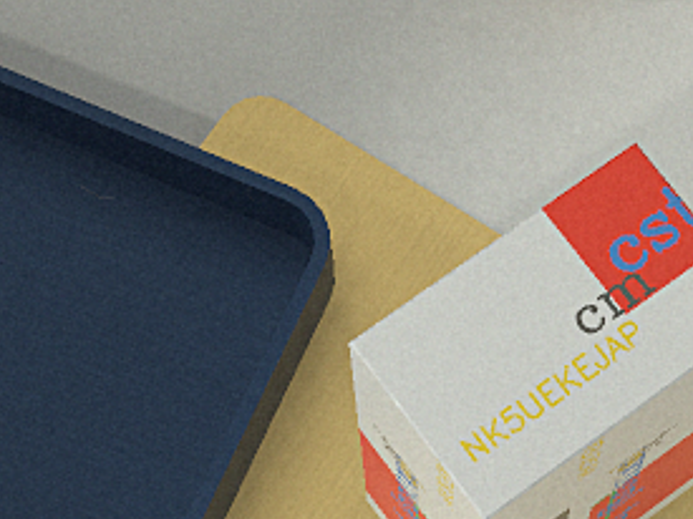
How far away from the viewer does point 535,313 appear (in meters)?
0.696

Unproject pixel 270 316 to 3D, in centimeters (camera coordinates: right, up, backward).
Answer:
(-2.5, -1.9, -88.9)

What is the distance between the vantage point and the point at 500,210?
904 mm

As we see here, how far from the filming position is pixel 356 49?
3.034 ft

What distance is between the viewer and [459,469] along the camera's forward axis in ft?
2.242

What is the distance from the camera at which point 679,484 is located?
2.774 ft

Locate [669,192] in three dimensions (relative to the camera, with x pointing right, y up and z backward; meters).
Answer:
(0.088, 0.018, -0.706)

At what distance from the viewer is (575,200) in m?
0.706

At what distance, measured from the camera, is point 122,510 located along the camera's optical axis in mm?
869

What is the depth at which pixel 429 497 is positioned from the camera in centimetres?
74.0

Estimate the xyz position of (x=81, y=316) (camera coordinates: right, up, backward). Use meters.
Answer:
(-0.089, -0.019, -0.891)

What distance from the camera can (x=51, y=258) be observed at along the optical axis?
89.8 centimetres
